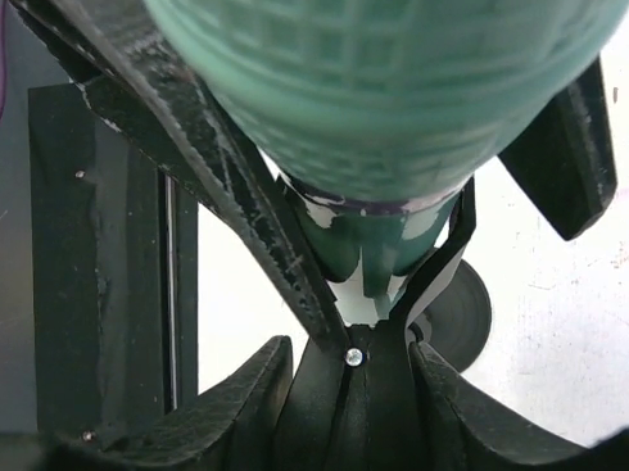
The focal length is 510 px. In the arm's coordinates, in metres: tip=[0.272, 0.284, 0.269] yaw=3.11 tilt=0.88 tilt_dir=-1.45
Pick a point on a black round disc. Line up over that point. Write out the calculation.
Black round disc: at (455, 324)
Where the gripper would land: (349, 353)
Offset right in the picture ≈ 0.035 m
Offset up in the picture ≈ -0.007 m, after correcting for the viewing angle (in raw pixels, the point is above the landing spot)
Picture right, in the arm's axes = (cos(yaw), sin(yaw)) = (cos(3.11), sin(3.11)) = (-1.000, 0.032)
Picture up, in the arm's axes = (-sin(yaw), cos(yaw)) = (-0.032, -1.000)
Move = offset right × picture right + offset up × picture up = 0.035 × (-1.000, 0.032) + (-0.007) × (-0.032, -1.000) = (-0.035, 0.008) m
Target = tip + move = (0.272, 0.284) + (-0.035, 0.008) = (0.237, 0.292) m
Length of the move = √((-0.035)² + 0.008²) = 0.036 m
Lined up to begin with (within 0.02 m)? 0.036 ≥ 0.02, so no
